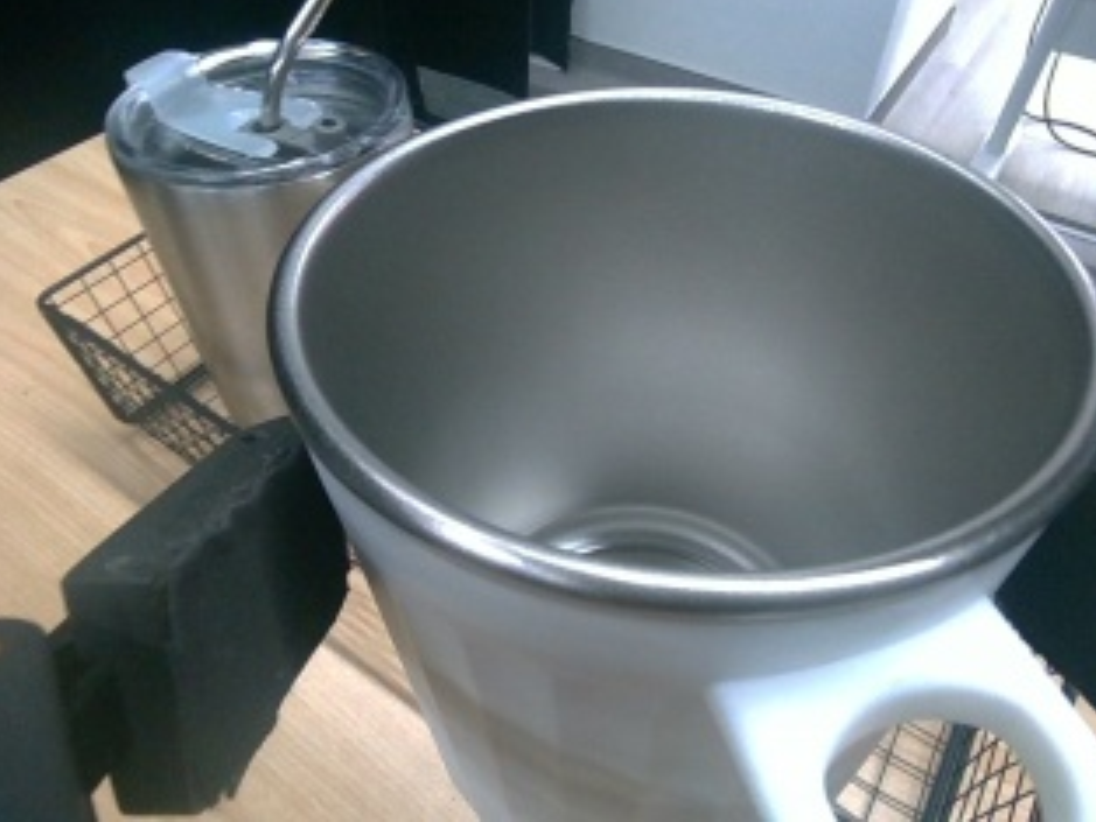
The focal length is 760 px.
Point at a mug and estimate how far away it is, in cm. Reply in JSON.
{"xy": [691, 348], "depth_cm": 12.6}
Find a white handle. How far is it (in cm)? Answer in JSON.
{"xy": [961, 673], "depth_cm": 5.7}
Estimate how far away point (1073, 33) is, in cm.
147.8
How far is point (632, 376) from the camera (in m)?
0.129
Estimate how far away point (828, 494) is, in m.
0.119
